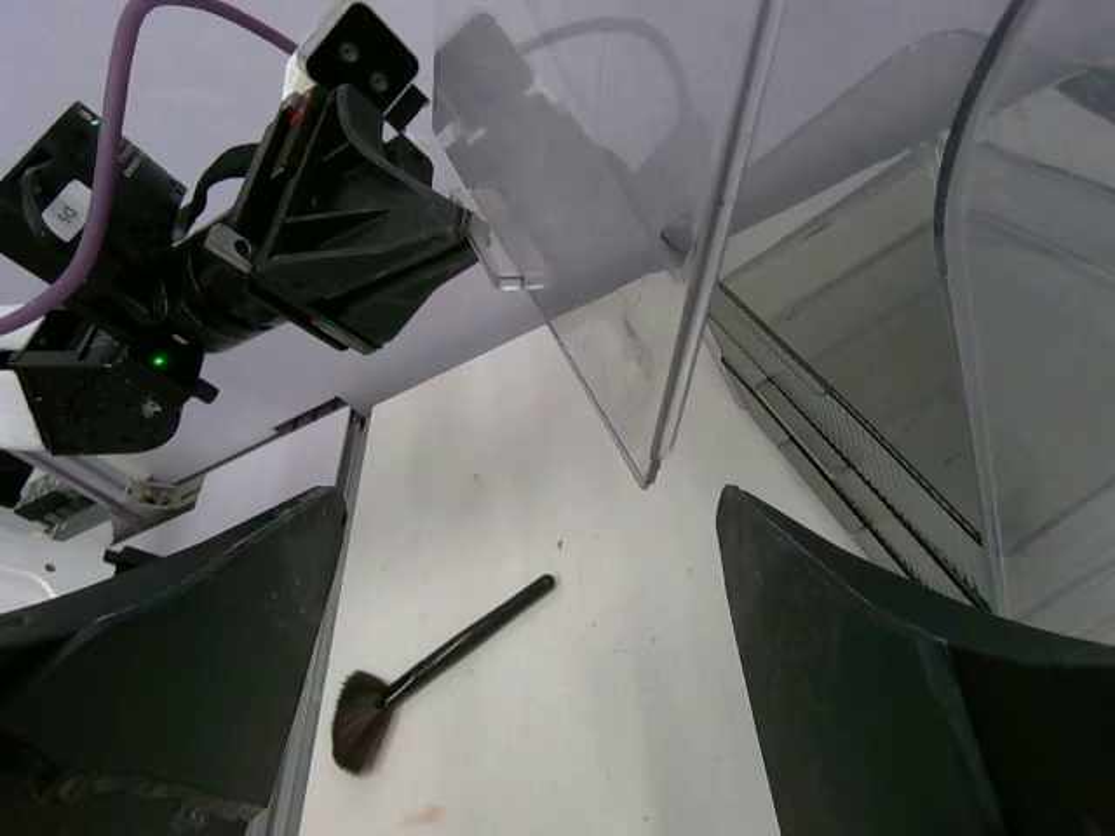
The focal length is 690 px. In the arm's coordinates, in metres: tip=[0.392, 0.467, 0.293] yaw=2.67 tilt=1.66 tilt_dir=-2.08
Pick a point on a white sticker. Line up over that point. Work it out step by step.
White sticker: pixel (63, 209)
Where the gripper would land: (795, 817)
Error right in the picture ≈ -0.185 m
Error up in the picture ≈ 0.164 m
Picture right, in the arm's axes = (cos(yaw), sin(yaw)) = (cos(2.67), sin(2.67)) = (-0.891, 0.454)
Picture up, in the arm's axes = (-sin(yaw), cos(yaw)) = (-0.454, -0.891)
Move = error right × picture right + error up × picture up = -0.185 × (-0.891, 0.454) + 0.164 × (-0.454, -0.891) = (0.090, -0.230) m
New position = tip + move = (0.392, 0.467) + (0.090, -0.230) = (0.482, 0.237) m
Length of the move = √(0.090² + (-0.230)²) = 0.247 m
Lined up before the move (within 0.02 m)? 0.247 ≥ 0.02, so no
